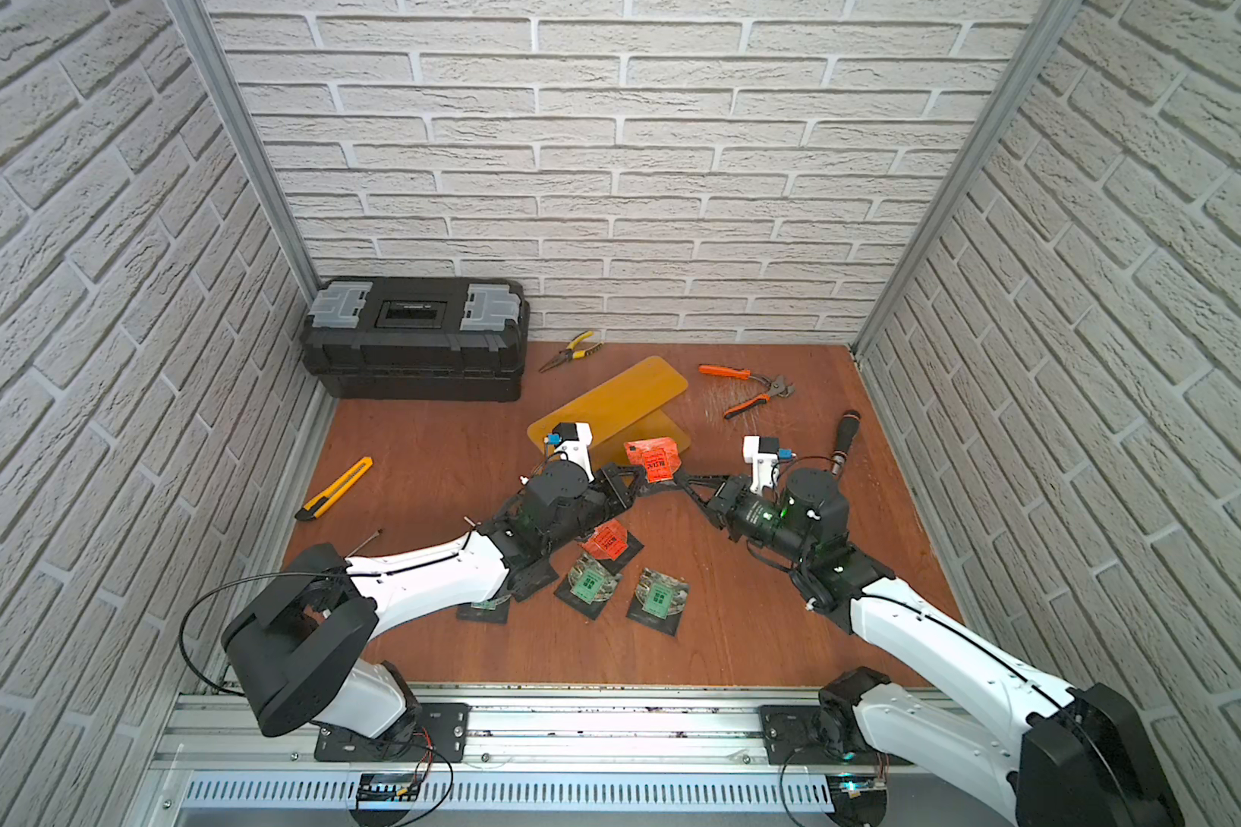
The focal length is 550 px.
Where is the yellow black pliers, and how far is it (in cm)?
(557, 360), 119.8 cm
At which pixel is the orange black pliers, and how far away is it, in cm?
(777, 388), 114.5 cm
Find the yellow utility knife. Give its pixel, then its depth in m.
(335, 487), 0.986 m
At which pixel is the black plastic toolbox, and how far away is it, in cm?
(464, 340), 100.3 cm
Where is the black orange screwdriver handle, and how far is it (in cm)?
(848, 422), 108.1 cm
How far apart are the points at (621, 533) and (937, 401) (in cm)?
63.8
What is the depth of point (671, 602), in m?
0.870
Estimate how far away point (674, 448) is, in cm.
83.0
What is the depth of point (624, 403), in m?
0.956
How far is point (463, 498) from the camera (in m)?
0.991
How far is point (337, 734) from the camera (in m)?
0.752
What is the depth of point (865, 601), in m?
0.573
